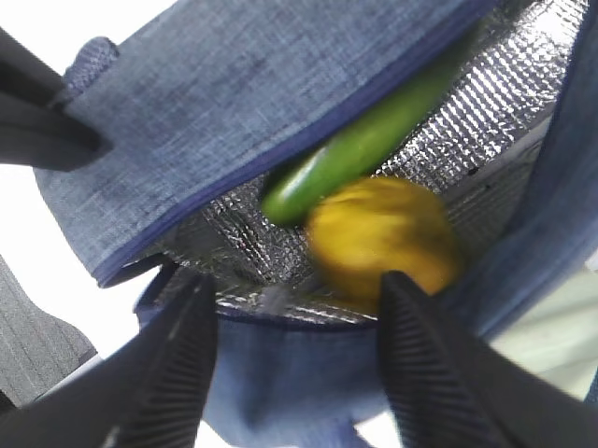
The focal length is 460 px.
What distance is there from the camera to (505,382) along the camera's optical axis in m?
0.07

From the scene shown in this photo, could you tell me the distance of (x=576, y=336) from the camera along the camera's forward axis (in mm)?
224

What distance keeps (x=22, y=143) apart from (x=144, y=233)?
0.05 metres

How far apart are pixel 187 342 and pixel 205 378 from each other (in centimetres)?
2.0

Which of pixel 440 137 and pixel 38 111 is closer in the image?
pixel 38 111

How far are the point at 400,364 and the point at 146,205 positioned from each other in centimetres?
10.7

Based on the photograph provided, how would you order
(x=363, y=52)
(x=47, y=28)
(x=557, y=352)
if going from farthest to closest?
(x=47, y=28) > (x=557, y=352) > (x=363, y=52)

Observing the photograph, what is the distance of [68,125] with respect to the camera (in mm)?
151

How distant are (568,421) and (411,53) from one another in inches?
3.80

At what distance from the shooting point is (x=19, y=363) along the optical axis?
1.40 metres

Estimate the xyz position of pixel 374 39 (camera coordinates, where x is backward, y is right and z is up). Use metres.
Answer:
(-0.126, 0.020, 0.046)

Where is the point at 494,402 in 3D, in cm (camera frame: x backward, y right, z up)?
(-6.6, 2.8, -2.8)

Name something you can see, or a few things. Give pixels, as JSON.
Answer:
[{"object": "green cucumber", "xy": [360, 145]}, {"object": "blurred yellow pear", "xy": [383, 239]}]

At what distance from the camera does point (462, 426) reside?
67mm

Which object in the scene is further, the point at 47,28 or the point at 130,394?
the point at 47,28

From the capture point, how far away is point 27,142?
14.3 centimetres

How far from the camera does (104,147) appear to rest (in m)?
0.16

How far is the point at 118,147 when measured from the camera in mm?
159
